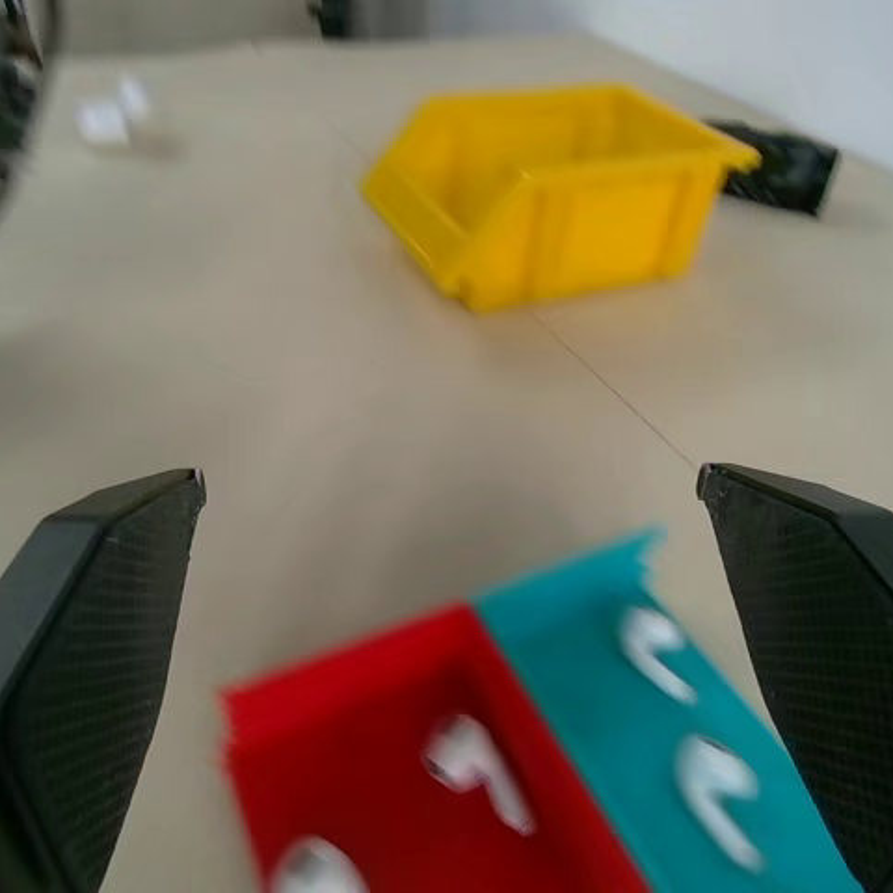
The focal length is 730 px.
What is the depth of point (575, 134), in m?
0.482
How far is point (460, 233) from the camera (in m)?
0.387
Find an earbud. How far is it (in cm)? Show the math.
Position in the image: (464, 761)
Opposite edges: (435, 734), (523, 800)
Apparent span = √((523 − 435)² + (800 − 734)²) = 110 px
Real span ≈ 3.1 cm
Depth = focal length × real span ÷ apparent span = 730 × 3.1 ÷ 110 = 20.6 cm
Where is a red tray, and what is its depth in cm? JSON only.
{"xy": [332, 733], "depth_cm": 22.3}
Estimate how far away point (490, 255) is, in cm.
38.3
